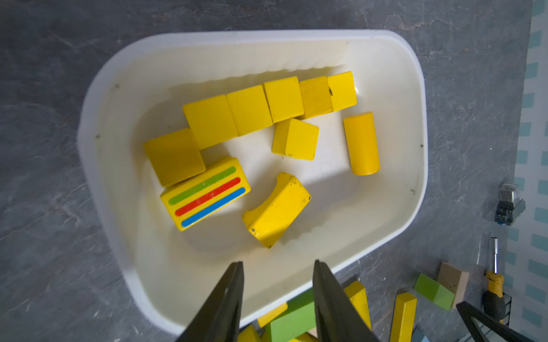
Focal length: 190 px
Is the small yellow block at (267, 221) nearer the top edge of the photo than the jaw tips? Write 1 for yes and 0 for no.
1
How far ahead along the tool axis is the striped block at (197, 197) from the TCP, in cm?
5.0 centimeters
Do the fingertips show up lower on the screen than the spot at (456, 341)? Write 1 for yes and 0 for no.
0
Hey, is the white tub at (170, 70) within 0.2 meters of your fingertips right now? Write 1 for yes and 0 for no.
1
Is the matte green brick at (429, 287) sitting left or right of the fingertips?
right
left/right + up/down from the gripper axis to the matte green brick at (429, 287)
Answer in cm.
right by 23.7 centimeters, down by 20.5 centimeters
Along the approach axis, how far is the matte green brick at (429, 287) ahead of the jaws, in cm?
12.2 centimeters
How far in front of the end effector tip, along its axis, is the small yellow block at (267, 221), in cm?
6.3 centimeters
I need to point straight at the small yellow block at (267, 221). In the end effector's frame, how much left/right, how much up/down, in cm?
left by 0.8 centimeters, down by 2.5 centimeters
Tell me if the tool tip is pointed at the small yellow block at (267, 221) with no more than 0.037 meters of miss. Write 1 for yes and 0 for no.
1
